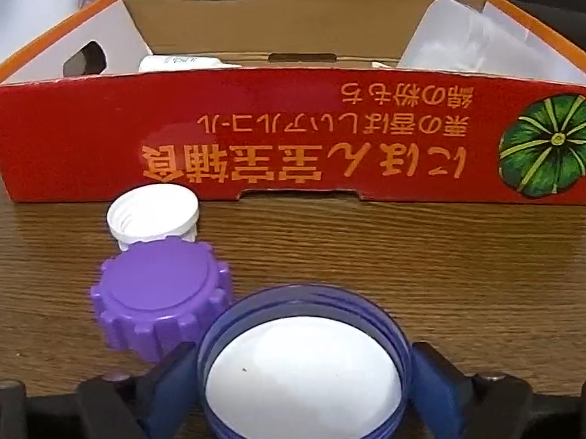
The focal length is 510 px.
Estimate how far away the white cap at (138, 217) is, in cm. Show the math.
Actual span ≈ 4.2 cm
Edge pixels: (106, 222), (199, 208)
Span in the image = √((199 − 106)² + (222 − 208)²) = 94 px
Depth = focal length × actual span / span in the image = 510 × 4.2 / 94 = 22.8 cm
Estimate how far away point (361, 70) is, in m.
0.205
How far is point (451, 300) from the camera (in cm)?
19.7
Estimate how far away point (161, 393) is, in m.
0.111
